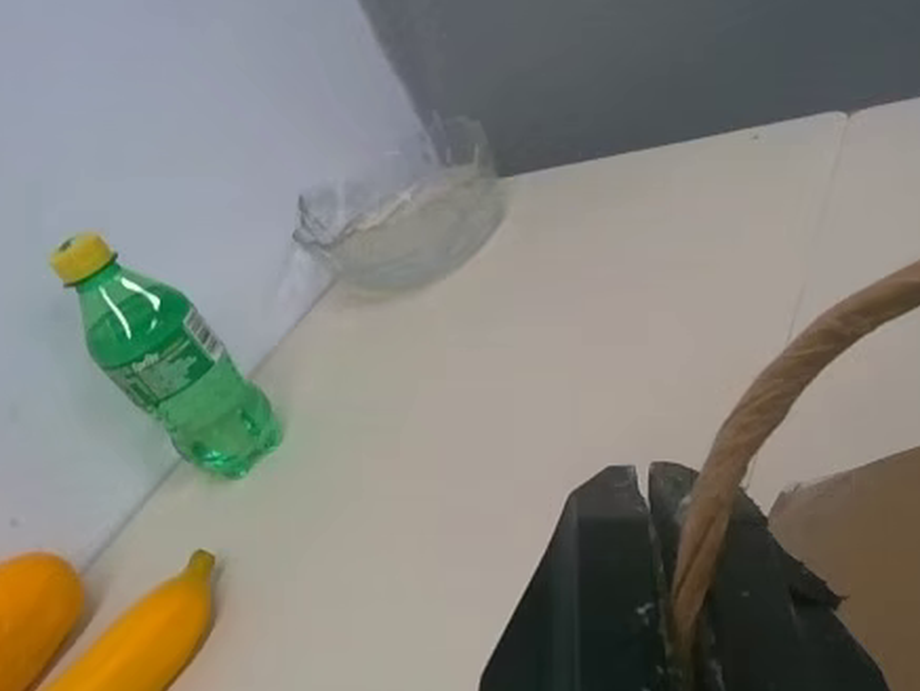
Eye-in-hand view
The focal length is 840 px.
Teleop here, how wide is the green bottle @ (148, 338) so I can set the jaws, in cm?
5.8 cm
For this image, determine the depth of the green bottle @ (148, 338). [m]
The depth is 0.455 m.
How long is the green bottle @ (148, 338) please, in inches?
6.4 in or so.
